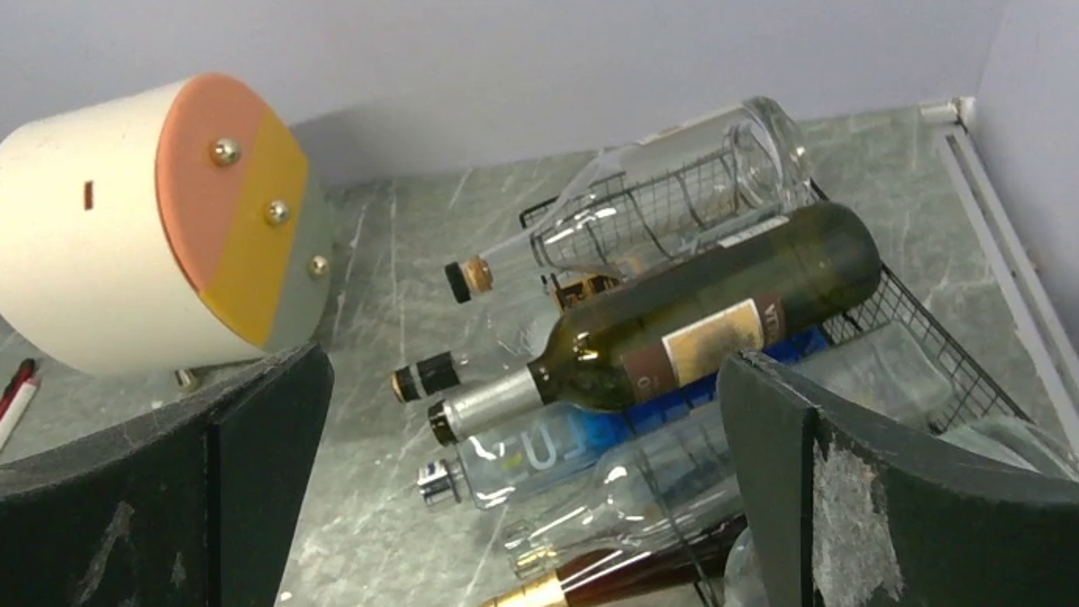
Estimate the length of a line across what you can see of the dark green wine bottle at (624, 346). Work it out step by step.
Physical size ≈ 29.2 cm
Edges: (434, 431), (871, 238)
Apparent size = √((871 − 434)² + (431 − 238)²) = 478 px
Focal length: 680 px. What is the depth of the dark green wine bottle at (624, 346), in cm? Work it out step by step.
Depth = focal length × physical size / apparent size = 680 × 29.2 / 478 = 41.5 cm
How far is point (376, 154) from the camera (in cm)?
76.9
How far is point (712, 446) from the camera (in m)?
0.363
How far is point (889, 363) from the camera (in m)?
0.378
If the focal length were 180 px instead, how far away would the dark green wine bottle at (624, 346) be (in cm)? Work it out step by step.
Depth = focal length × physical size / apparent size = 180 × 29.2 / 478 = 11.0 cm
